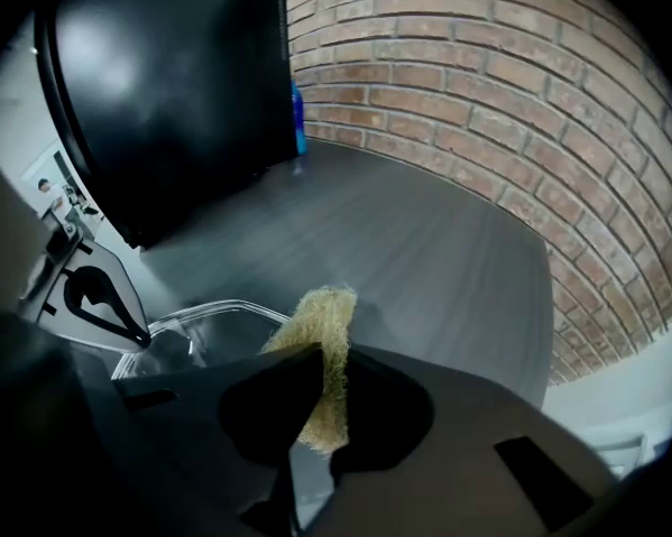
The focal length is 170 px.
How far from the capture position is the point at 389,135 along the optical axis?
0.346 meters

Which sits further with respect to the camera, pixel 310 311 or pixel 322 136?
pixel 322 136

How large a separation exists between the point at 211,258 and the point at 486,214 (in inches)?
17.88

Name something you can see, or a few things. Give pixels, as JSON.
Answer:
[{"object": "black screen", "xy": [167, 89]}, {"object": "blue bottle", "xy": [298, 122]}]

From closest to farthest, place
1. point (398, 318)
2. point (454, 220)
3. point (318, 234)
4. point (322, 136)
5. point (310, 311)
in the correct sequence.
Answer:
point (310, 311) < point (398, 318) < point (318, 234) < point (454, 220) < point (322, 136)

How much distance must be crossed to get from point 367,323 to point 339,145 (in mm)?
526

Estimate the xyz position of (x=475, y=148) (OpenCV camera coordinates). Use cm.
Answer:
(28.7, -24.0, 24.2)

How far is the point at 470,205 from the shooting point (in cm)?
26.6

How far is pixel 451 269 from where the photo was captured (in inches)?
6.95

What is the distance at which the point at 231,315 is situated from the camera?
0.458 feet

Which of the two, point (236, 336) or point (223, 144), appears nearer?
point (236, 336)

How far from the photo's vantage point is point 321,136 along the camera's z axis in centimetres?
48.2

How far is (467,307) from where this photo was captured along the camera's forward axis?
0.149 metres

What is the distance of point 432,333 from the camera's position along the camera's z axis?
0.136m

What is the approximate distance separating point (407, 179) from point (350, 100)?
295mm

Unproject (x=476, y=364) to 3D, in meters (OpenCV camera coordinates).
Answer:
(0.124, 0.087, 0.116)

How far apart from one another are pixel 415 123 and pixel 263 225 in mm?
397

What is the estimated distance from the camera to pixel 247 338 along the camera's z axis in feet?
0.424
